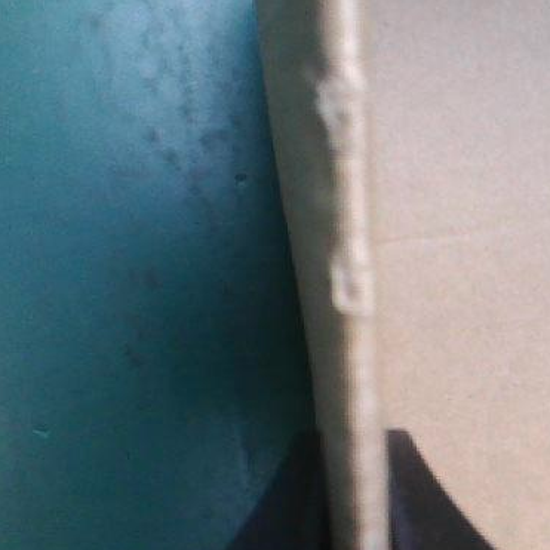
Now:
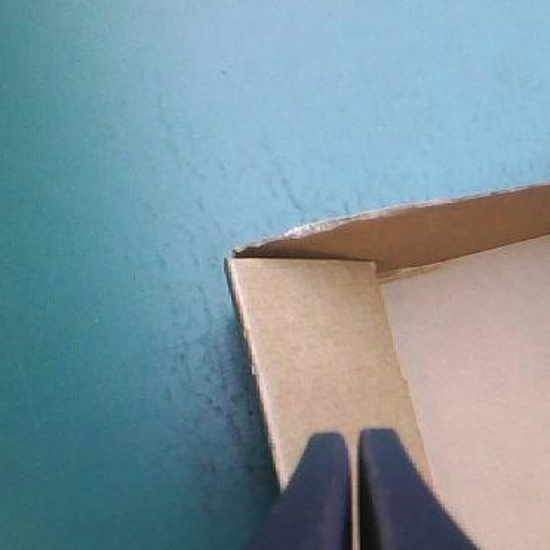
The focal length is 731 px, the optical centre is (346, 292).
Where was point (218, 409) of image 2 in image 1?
[170, 159]
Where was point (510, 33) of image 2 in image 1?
out of view
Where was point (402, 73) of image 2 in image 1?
out of view
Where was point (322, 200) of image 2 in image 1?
out of view
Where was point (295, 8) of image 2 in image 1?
out of view
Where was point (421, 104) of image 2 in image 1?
out of view
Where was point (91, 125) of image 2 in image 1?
out of view
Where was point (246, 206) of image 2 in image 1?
out of view
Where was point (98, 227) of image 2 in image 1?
out of view
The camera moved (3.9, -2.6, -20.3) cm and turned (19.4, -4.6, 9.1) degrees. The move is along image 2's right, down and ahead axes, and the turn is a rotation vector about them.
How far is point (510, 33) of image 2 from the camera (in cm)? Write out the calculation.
In image 1: out of view, so can't triangulate
Depth by eye ≈ 45.0 cm
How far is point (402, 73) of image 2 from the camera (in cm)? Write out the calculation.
In image 1: out of view, so can't triangulate
Depth by eye ≈ 43.7 cm
